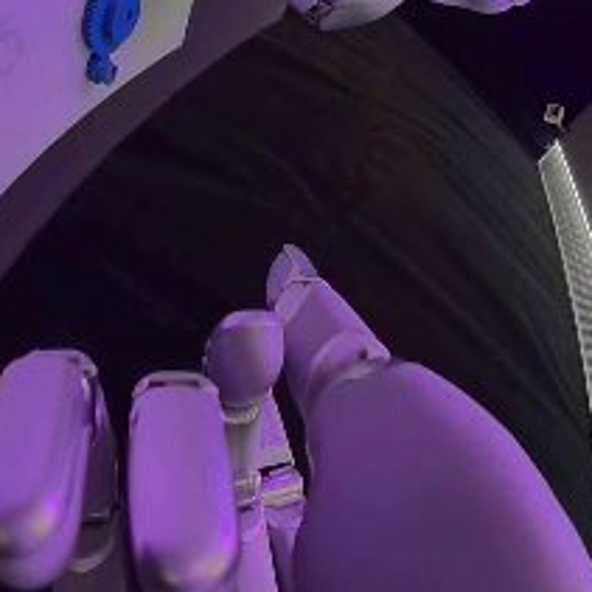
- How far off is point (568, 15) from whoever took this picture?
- Looks like 222 centimeters.
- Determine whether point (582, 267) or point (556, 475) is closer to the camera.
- Point (556, 475) is closest.
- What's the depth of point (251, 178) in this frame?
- About 96 centimeters from the camera.
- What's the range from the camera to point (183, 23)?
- 40 centimeters, roughly.
